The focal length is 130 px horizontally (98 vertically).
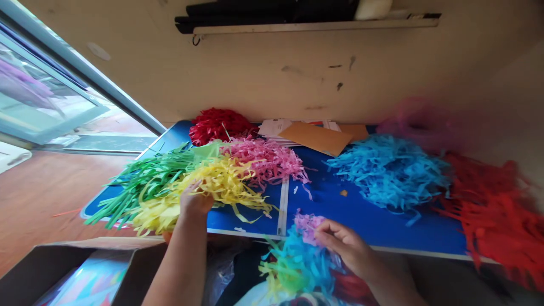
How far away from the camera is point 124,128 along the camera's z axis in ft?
5.12

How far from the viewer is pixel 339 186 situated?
1.385 feet

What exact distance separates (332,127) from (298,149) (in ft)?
0.72

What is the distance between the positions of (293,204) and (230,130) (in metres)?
0.45

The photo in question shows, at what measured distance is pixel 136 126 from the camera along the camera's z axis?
1.53 m

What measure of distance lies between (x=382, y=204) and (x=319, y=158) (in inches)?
9.62

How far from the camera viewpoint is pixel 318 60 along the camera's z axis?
1.383 feet

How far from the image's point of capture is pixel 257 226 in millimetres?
353

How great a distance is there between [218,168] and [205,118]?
36.9cm

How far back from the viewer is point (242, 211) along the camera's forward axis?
37.4cm

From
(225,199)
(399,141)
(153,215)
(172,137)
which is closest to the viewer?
(225,199)

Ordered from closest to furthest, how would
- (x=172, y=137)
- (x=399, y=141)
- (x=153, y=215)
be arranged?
(x=153, y=215), (x=399, y=141), (x=172, y=137)

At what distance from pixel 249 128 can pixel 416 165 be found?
60.6 cm

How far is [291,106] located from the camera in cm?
59.5

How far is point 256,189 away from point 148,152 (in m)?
0.51

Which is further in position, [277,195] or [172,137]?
[172,137]

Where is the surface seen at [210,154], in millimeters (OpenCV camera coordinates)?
(-202, 6, 415)

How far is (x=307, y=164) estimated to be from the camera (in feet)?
1.61

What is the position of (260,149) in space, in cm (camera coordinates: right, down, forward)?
(-5.0, -1.6, 46.2)

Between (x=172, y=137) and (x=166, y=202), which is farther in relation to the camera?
(x=172, y=137)

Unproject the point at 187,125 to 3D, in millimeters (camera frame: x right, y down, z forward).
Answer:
(-433, -177, 656)

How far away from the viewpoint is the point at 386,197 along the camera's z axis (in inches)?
13.52

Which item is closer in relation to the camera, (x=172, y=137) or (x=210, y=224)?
(x=210, y=224)
